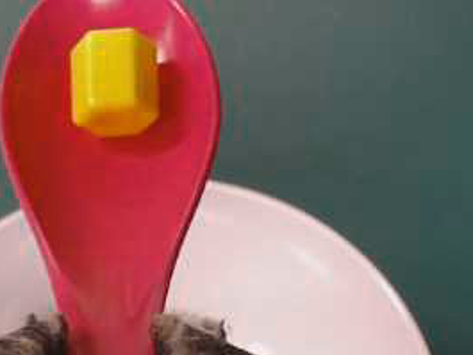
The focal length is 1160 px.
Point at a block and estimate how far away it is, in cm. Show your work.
Position in the image: (116, 82)
Edges: (112, 29), (116, 136)
Span in the image = √((116 − 112)² + (136 − 29)²) = 107 px
Actual span ≈ 1.4 cm
Depth = focal length × actual span / span in the image = 1160 × 1.4 / 107 = 15.2 cm
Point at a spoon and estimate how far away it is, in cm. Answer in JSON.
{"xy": [109, 195], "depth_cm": 15.2}
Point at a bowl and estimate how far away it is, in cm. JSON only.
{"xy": [313, 293], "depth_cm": 33.5}
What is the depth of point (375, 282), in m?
0.312
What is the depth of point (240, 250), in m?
0.343
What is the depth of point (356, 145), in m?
0.413
